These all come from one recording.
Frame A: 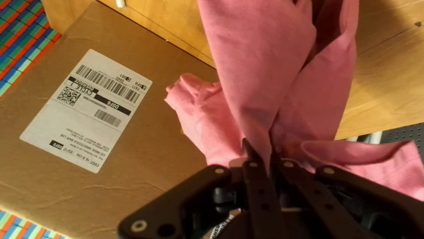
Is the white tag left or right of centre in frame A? left
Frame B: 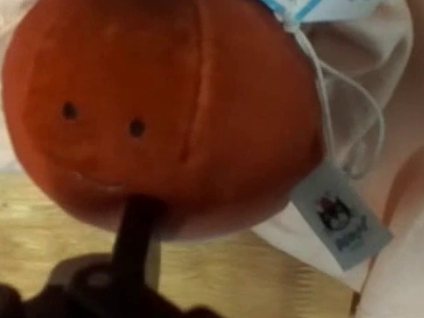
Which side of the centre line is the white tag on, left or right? right
